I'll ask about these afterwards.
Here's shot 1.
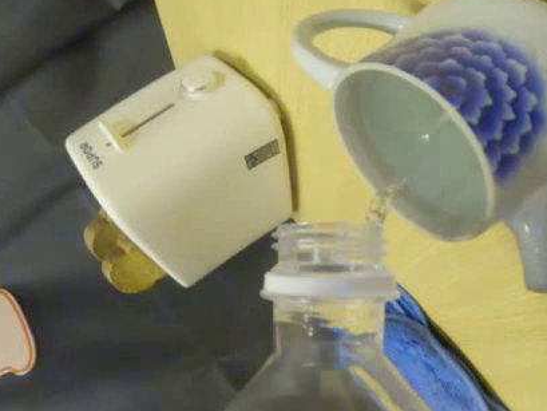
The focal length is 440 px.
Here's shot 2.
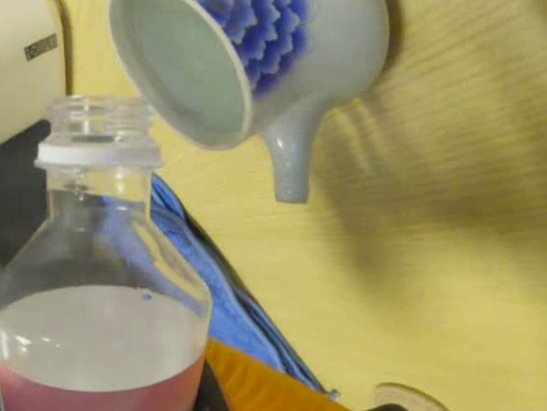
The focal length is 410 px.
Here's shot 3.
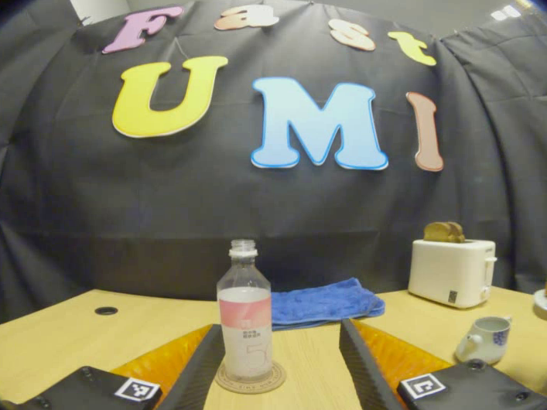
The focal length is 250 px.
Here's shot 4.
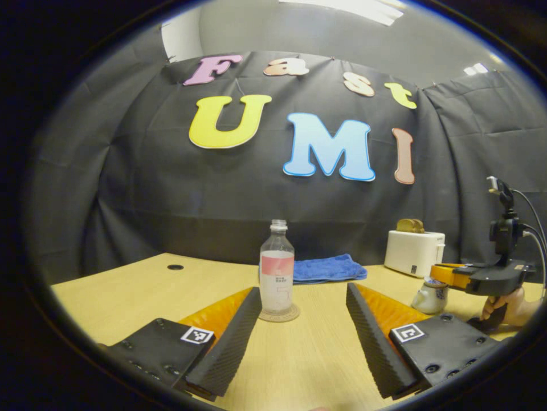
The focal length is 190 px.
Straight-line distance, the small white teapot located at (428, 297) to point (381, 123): 86.3 centimetres.
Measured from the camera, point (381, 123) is 69.6 centimetres away.
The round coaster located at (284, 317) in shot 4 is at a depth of 29.7 centimetres.
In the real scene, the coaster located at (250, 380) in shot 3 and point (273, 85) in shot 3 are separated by 76.6 centimetres, point to point.
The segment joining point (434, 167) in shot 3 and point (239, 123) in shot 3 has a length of 62.2 centimetres.
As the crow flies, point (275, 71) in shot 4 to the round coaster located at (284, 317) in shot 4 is 122.5 centimetres.
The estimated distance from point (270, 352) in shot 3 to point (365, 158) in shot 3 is 58.1 centimetres.
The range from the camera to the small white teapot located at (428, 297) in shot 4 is 21.3 centimetres.
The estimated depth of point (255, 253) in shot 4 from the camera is 66.6 centimetres.
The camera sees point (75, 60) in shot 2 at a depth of 33.5 centimetres.
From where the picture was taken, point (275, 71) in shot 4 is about 78.0 centimetres away.
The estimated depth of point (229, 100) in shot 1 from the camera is 33.3 centimetres.
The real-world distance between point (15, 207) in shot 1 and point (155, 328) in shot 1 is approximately 24.2 centimetres.
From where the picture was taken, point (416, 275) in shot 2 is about 23.2 centimetres away.
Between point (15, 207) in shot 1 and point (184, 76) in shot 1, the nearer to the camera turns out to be point (184, 76) in shot 1.
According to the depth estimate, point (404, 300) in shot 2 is 25.5 centimetres from the camera.
